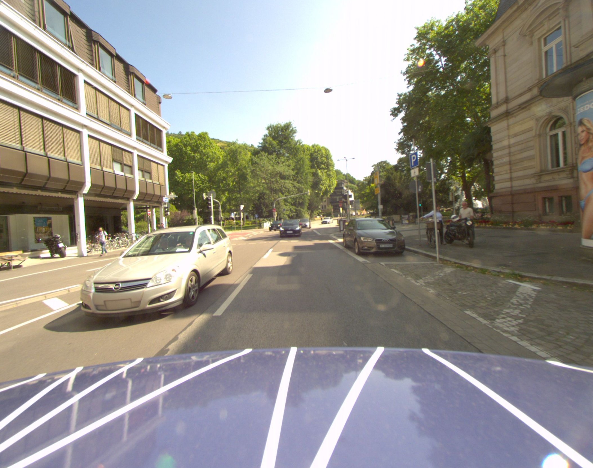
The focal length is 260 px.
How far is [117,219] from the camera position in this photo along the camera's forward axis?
72.4ft

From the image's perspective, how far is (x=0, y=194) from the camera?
1084cm

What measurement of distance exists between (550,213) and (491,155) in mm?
5939

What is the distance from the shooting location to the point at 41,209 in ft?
50.0

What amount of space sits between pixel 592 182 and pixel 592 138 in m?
0.96

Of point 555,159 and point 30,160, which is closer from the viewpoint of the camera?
point 30,160

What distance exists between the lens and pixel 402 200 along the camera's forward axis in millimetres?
45204

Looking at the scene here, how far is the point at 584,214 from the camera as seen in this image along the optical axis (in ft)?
19.9

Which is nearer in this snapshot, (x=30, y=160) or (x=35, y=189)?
(x=30, y=160)

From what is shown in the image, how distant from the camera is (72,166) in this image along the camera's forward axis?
1366 centimetres

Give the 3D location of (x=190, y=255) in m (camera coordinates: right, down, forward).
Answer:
(-2.13, 0.42, 5.17)

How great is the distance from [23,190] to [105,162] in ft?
16.6

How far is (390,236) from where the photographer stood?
9.41m

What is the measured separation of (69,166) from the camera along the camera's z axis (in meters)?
13.5

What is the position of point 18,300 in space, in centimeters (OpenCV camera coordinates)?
(-706, 167, 654)

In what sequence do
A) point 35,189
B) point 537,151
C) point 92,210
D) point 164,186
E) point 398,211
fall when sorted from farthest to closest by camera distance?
point 398,211 > point 164,186 > point 92,210 > point 537,151 > point 35,189

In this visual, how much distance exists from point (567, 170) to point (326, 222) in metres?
43.7

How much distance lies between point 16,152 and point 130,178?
25.3 ft

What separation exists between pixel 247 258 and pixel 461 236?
8.68 metres

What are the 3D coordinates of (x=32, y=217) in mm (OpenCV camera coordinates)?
(-16193, -1003, 15558)

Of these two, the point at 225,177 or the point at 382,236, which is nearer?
the point at 382,236

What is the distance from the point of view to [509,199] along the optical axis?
15086mm

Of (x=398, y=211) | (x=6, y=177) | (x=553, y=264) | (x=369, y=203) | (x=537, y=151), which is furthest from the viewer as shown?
(x=369, y=203)
